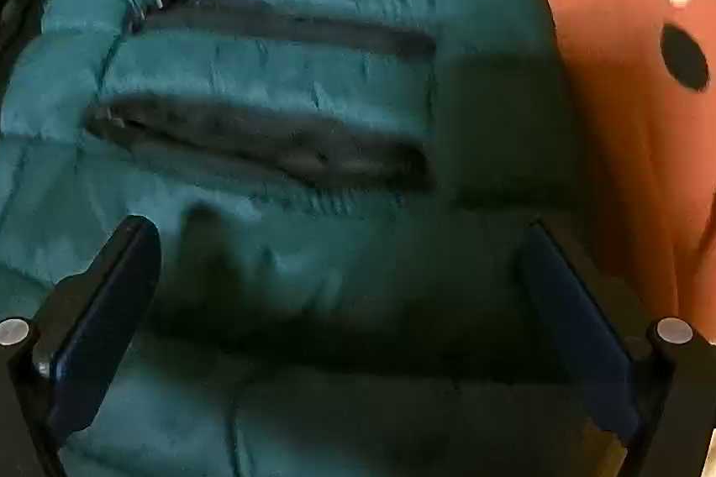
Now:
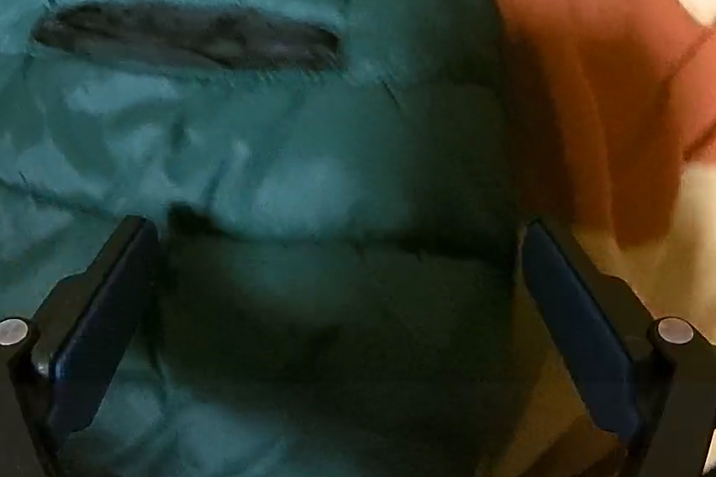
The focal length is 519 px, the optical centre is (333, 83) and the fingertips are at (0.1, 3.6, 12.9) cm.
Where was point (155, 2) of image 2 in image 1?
[222, 101]
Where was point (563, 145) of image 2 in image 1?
[635, 260]
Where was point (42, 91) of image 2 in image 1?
[98, 193]
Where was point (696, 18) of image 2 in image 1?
out of view
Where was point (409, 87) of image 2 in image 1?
[497, 211]
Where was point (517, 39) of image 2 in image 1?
[594, 151]
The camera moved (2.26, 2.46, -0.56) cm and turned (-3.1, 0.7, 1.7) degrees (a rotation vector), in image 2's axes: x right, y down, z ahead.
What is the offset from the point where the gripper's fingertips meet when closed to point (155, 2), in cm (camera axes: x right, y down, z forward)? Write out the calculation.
In image 1: (222, 101)
Lens distortion: small
Corrected for the turn = (222, 101) rotated by (3.1, -0.7, -1.7) degrees = (216, 76)
Disparity in y = 76 - 2 = 74 px
Pixels from centre = 76 - 83 = -7 px
Depth = (focal length · move down - pixels from centre · move ahead) / disparity = (519 · 2.46 - (-7) · (-0.56)) / 74 = (1276.74 - 3.92) / 74 = 1272.82 / 74 = 17.2 cm
Right of the camera ≈ -6.3 cm
Down from the camera ≈ -2.9 cm
From the fingertips = (right, down, depth) - fingertips = (-6.3, -2.9, 17.2) - (0.1, 3.6, 12.9) = (-6.4, -6.5, 4.3) cm
Between the fingers? no
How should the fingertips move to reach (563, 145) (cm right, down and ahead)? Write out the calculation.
In image 1: (635, 260)
Lens distortion: too large to triangulate
Depth ≈ 13.5 cm
Right of the camera ≈ 6.4 cm
Down from the camera ≈ 1.7 cm
From the fingertips = (right, down, depth) - fingertips = (6.4, 1.7, 13.5) - (0.1, 3.6, 12.9) = (6.3, -1.9, 0.6) cm
Between the fingers? no
